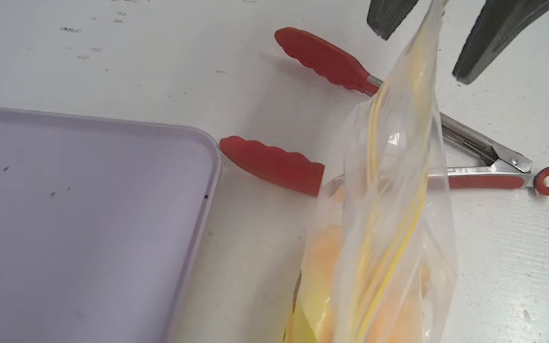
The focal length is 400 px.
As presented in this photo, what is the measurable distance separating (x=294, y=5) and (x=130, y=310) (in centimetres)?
29.5

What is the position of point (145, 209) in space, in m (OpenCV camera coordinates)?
(-0.087, 0.025, 0.285)

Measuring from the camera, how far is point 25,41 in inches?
15.30

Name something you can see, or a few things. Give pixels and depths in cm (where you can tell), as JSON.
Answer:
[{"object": "tray", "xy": [29, 177], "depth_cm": 30.7}, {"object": "cookies", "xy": [390, 337]}, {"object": "resealable bag", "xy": [392, 177]}]

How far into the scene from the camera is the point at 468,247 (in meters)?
0.253

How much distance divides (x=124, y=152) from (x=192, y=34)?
0.133 meters

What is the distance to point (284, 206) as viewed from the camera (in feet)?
0.916

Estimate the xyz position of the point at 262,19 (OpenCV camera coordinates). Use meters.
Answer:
(-0.009, -0.137, 0.386)

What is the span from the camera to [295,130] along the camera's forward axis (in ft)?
1.028

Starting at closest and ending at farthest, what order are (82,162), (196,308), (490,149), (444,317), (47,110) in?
(444,317)
(196,308)
(490,149)
(82,162)
(47,110)

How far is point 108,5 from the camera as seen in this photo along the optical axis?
16.20 inches

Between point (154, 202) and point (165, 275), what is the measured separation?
0.051 m

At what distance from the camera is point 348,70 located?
0.322 m

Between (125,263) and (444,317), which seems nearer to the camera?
(444,317)

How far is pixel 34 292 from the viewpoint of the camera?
0.263m

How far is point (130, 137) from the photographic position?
31.9 centimetres

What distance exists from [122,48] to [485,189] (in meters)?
0.327

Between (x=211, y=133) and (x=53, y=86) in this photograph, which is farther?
(x=53, y=86)
